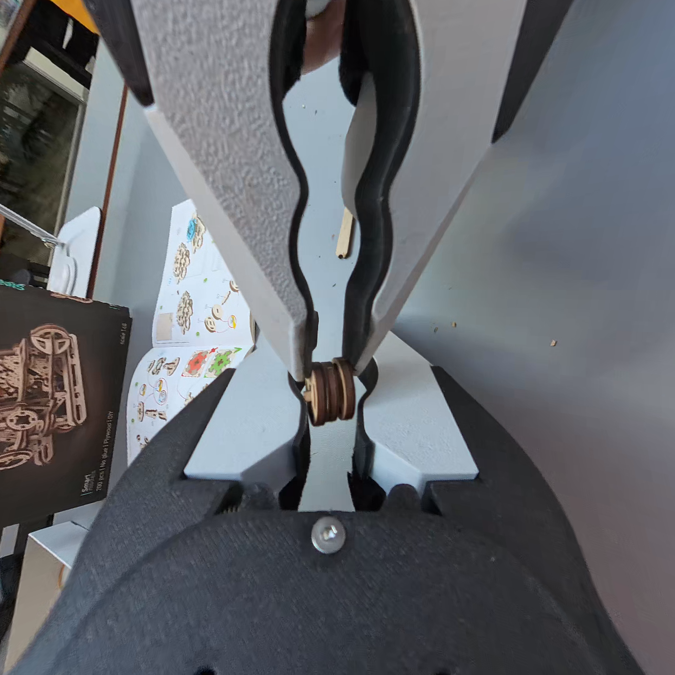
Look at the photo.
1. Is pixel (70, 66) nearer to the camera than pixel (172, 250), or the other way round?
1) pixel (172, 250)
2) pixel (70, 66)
1) pixel (172, 250)
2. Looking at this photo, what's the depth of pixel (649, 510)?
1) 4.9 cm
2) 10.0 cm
2) 10.0 cm
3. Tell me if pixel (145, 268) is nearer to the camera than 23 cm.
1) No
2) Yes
1) No
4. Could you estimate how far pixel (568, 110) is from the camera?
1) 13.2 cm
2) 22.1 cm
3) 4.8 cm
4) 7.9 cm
1) 13.2 cm
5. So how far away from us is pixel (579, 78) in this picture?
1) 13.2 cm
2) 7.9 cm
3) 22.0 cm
1) 13.2 cm
